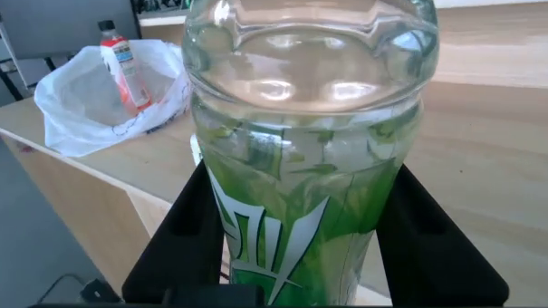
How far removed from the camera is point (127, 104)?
676mm

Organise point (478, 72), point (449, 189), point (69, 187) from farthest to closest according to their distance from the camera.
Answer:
point (69, 187)
point (478, 72)
point (449, 189)

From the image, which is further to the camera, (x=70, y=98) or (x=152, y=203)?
(x=70, y=98)

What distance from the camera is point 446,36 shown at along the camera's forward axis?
0.531 m

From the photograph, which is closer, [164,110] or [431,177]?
[431,177]

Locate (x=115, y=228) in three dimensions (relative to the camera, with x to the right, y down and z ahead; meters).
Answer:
(-0.702, 0.330, 1.301)

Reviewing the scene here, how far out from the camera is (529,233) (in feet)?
0.927

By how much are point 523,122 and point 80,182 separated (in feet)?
4.393

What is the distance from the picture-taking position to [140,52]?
69.1 centimetres

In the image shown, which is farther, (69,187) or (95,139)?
(69,187)

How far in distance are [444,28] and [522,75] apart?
0.153 m

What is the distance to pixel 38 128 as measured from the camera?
29.93 inches

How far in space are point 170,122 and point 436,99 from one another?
523 millimetres

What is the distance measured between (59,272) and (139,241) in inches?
16.96

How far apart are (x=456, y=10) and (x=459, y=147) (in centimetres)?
25.8

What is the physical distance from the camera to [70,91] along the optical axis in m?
0.648

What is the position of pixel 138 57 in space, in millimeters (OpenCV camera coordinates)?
(-320, -227, 693)

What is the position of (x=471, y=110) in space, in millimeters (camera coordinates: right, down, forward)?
(318, -69, 473)

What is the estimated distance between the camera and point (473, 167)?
36.9 cm

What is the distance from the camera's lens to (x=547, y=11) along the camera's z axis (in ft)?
1.450

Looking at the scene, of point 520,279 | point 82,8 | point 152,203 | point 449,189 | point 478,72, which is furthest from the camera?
point 82,8

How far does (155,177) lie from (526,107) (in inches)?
23.44

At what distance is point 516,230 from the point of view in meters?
0.288
